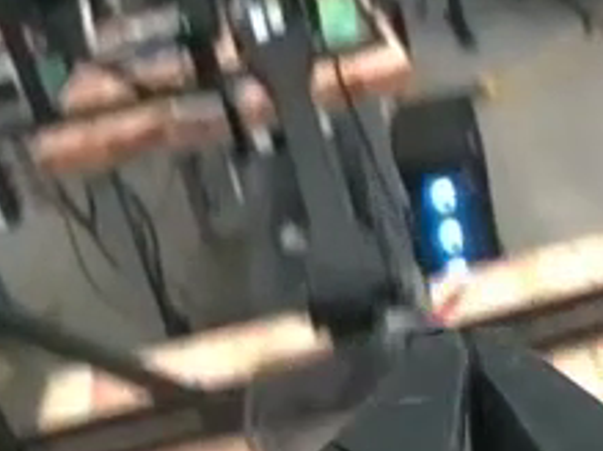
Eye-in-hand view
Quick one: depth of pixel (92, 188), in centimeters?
192.4 centimeters, roughly.

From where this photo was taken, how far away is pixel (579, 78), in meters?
Roughly 3.743 meters.

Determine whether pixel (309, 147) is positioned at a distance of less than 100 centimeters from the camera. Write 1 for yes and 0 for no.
1

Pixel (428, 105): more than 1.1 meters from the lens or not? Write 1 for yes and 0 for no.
1

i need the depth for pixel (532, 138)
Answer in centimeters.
About 332.6 centimeters from the camera.

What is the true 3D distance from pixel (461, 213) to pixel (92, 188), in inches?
That's roughly 35.3 inches.

